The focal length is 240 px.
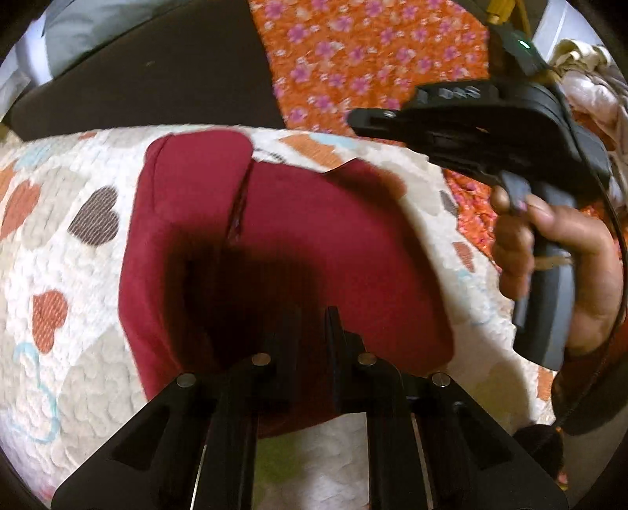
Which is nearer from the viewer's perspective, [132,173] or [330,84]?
[132,173]

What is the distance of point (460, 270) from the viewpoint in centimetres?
27.5

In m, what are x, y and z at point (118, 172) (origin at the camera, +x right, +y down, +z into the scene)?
(-0.208, -0.092, 0.189)

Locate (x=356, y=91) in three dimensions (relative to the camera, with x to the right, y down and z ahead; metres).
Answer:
(0.083, -0.298, 0.357)

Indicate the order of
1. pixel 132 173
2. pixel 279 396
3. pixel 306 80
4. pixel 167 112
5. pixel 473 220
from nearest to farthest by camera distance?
pixel 279 396 → pixel 132 173 → pixel 167 112 → pixel 306 80 → pixel 473 220

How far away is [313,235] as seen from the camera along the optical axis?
213mm

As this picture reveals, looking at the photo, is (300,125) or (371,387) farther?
(300,125)

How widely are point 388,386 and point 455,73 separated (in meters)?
0.572

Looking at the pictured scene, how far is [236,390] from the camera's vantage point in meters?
0.061

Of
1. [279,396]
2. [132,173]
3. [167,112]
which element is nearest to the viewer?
[279,396]

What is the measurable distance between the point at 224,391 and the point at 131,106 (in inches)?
16.85

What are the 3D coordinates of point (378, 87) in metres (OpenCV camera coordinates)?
(0.125, -0.313, 0.354)

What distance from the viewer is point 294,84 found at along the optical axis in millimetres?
326

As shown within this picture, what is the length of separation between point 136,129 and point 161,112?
0.062 m

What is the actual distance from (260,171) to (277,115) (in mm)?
206

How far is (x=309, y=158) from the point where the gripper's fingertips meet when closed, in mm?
229

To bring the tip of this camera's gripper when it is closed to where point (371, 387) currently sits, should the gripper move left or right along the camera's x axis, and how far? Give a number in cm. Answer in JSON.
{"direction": "right", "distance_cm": 1.9}

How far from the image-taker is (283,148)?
29.2 cm

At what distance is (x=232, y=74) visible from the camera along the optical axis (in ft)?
0.922

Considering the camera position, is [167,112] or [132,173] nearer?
[132,173]

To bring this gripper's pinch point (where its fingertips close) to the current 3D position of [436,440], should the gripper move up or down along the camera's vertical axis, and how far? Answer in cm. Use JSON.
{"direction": "down", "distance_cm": 1.7}

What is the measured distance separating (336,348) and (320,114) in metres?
0.419

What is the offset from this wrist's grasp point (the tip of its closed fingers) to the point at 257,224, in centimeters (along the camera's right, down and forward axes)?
(-4.5, -6.3, 7.1)

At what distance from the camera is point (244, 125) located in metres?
0.358

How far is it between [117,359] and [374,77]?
50.8cm

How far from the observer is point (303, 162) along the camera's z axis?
282 millimetres

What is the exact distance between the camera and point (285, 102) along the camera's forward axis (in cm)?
35.0
